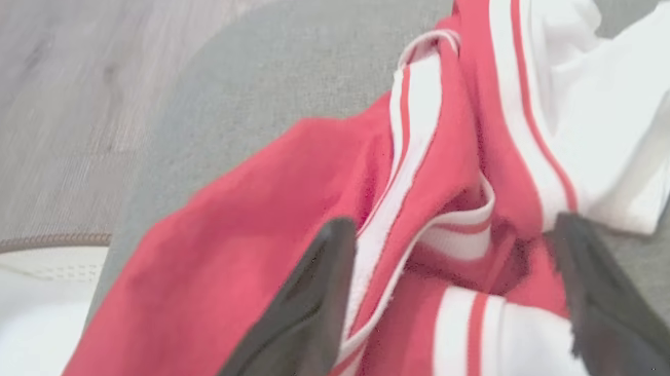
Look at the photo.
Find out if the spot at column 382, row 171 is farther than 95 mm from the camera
yes
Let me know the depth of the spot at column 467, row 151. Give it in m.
About 0.146 m.
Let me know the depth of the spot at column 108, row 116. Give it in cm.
About 90.8 cm from the camera.
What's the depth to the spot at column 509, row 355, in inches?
Depth: 4.7 in.
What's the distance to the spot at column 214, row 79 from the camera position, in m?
I'd estimate 0.310 m.
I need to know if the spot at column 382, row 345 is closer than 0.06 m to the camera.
no
